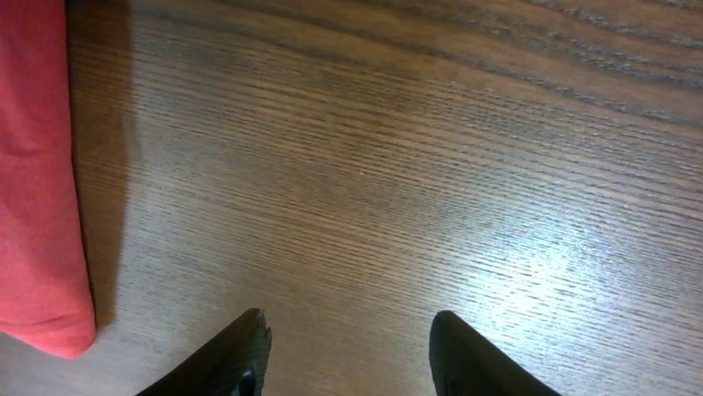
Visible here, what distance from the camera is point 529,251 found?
138mm

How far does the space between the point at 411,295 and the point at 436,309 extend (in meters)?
0.013

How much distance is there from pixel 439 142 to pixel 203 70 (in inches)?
3.56

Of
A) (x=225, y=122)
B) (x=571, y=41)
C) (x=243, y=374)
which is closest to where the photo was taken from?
(x=243, y=374)

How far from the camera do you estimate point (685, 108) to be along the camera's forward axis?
0.108m

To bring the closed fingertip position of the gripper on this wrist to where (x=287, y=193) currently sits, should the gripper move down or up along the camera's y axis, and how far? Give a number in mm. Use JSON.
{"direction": "up", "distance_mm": 36}

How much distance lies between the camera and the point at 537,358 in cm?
16.1

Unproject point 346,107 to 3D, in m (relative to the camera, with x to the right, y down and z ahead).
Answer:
(-0.001, -0.032, 0.127)

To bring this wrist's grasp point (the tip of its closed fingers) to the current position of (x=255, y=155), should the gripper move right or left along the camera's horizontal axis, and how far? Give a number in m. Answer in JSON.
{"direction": "left", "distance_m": 0.037}

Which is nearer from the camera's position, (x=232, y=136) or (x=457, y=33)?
(x=457, y=33)

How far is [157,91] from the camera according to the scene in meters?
0.138

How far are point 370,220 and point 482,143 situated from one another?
52 millimetres

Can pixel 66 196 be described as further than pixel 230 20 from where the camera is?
Yes

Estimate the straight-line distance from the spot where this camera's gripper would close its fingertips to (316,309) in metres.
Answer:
0.081

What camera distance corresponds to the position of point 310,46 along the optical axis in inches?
4.76

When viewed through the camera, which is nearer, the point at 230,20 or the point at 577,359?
the point at 230,20

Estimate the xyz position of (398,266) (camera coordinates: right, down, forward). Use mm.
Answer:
(21, 30, 153)

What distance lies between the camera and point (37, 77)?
0.128m

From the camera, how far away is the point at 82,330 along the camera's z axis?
19.6 cm

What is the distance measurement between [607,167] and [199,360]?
0.439ft

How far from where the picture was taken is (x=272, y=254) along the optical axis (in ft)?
0.534

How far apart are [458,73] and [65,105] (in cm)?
15.2

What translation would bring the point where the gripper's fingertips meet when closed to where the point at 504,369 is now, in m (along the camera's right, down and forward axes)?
(0.028, -0.005, -0.033)

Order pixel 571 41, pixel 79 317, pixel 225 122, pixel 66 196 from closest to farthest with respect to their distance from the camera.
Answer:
pixel 571 41
pixel 225 122
pixel 66 196
pixel 79 317

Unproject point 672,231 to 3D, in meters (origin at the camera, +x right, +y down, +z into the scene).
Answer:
(0.115, 0.012, 0.125)

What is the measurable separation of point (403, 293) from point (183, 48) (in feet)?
0.432

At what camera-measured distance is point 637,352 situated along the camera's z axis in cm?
15.0
